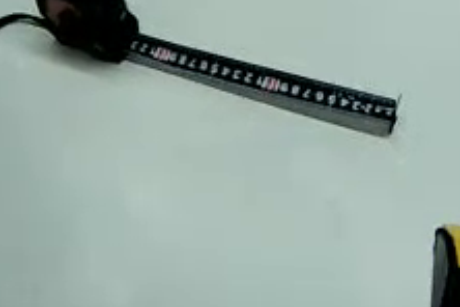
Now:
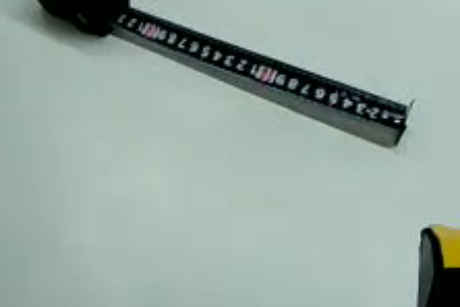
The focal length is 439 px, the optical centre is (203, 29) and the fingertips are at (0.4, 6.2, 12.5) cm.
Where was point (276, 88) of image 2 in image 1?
[281, 95]
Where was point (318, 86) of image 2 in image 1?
[317, 90]
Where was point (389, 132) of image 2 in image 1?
[382, 124]
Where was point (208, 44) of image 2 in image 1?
[216, 62]
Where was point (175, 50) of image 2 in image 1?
[186, 70]
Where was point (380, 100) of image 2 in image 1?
[372, 97]
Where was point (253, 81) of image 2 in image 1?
[260, 91]
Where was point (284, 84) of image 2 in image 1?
[288, 90]
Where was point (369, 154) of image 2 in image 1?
[366, 147]
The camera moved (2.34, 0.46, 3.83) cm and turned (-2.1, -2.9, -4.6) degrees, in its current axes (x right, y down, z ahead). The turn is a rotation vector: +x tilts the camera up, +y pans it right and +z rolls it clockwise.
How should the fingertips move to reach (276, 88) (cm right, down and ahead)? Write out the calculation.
Match in image 1: (281, 95)
Lens distortion: small
With the camera's turn undone = (281, 95) rotated by (2.1, 2.9, 4.6) degrees = (299, 86)
Disparity in x = 299 - 276 = 23 px
Pixels from centre = 299 - 203 = 96 px
Depth = (focal length × move right - pixels from centre × move ahead) / disparity = (439 × 2.34 - 96 × 3.83) / 23 = (1027.26 - 367.68) / 23 = 659.58 / 23 = 28.7 cm
Right of the camera = (x - centre x) × depth / focal length = (276 - 203) × 28.7 / 439 = 4.8 cm
Down from the camera = (y - centre y) × depth / focal length = (88 - 29) × 28.7 / 439 = 3.9 cm
Offset = (right, down, depth) - fingertips = (4.8, 3.9, 28.7) - (0.4, 6.2, 12.5) = (4.4, -2.3, 16.2) cm
If I closed now, would that point be between the fingertips? no
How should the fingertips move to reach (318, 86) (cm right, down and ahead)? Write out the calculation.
Match in image 1: (317, 90)
Lens distortion: small
With the camera's turn undone = (317, 90) rotated by (2.1, 2.9, 4.6) degrees = (336, 84)
Disparity in x = 336 - 318 = 18 px
Pixels from centre = 336 - 203 = 133 px
Depth = (focal length × move right - pixels from centre × move ahead) / disparity = (439 × 2.34 - 133 × 3.83) / 18 = (1027.26 - 509.39) / 18 = 517.87 / 18 = 28.8 cm
Right of the camera ≈ 7.8 cm
Down from the camera ≈ 3.9 cm
Offset = (right, down, depth) - fingertips = (7.8, 3.9, 28.8) - (0.4, 6.2, 12.5) = (7.4, -2.3, 16.3) cm
If I closed now, would that point be between the fingertips? no
